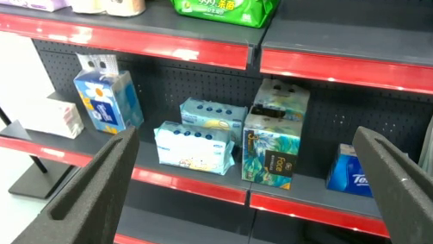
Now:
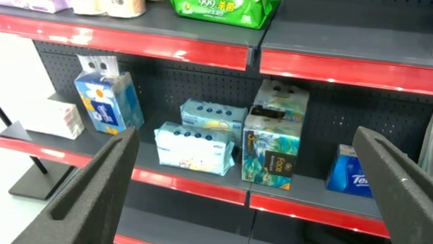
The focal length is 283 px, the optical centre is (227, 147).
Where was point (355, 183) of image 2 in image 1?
[356, 182]
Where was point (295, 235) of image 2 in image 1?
[295, 235]
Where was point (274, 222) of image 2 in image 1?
[274, 222]
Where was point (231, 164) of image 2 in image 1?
[232, 163]
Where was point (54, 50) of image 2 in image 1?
[53, 49]
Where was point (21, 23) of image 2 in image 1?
[20, 22]
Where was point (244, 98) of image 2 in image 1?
[245, 97]
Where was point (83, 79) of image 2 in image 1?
[82, 78]
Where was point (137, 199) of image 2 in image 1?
[137, 199]
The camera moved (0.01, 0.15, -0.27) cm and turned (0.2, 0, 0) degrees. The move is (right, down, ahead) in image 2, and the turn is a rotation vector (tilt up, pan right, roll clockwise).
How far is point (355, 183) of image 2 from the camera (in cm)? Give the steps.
Match in image 1: (356, 182)
Lens distortion: small
With the camera's turn undone = (356, 182) rotated by (-0.2, 0, 0) degrees = (356, 183)
Parallax in x = 356 - 355 = 1 px, too small to triangulate
Depth by eye: about 69.8 cm
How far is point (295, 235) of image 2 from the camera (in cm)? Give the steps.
Match in image 1: (295, 235)
Lens distortion: small
With the camera's turn undone = (295, 235) rotated by (-0.2, 0, 0) degrees = (295, 236)
Parallax in y = 236 - 235 = 1 px, too small to triangulate
Depth by eye: about 102.3 cm
